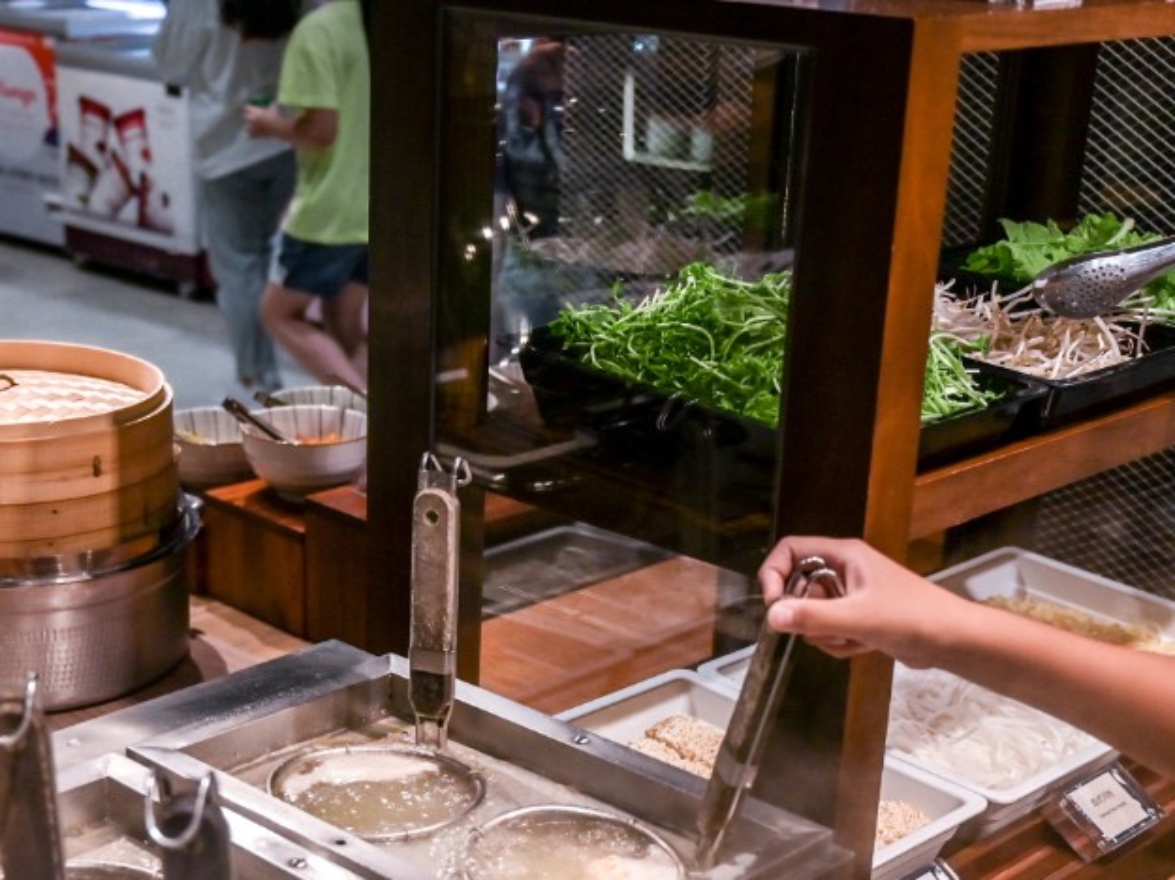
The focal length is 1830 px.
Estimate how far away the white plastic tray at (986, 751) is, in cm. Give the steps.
Edge pixels: (897, 668), (1112, 756)
Physical size: about 26.9 cm
Apparent size = sqrt((1112 - 897)^2 + (756 - 668)^2) = 232 px
Depth = focal length * physical size / apparent size = 1830 * 26.9 / 232 = 212.2 cm
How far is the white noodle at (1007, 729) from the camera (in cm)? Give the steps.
Edge pixels: (896, 672), (1095, 754)
Physical size: about 27.0 cm
Apparent size = sqrt((1095 - 896)^2 + (754 - 672)^2) = 215 px
Depth = focal length * physical size / apparent size = 1830 * 27.0 / 215 = 229.8 cm
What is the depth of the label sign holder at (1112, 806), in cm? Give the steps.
Edge pixels: (1063, 841), (1141, 784)
Physical size: about 11.5 cm
Apparent size = sqrt((1141 - 1063)^2 + (841 - 784)^2) = 97 px
Depth = focal length * physical size / apparent size = 1830 * 11.5 / 97 = 217.0 cm
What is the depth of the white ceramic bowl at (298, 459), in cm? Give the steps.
Edge pixels: (242, 448), (367, 448)
Physical size: about 16.1 cm
Apparent size = 367 - 242 = 125 px
Depth = focal length * physical size / apparent size = 1830 * 16.1 / 125 = 235.7 cm
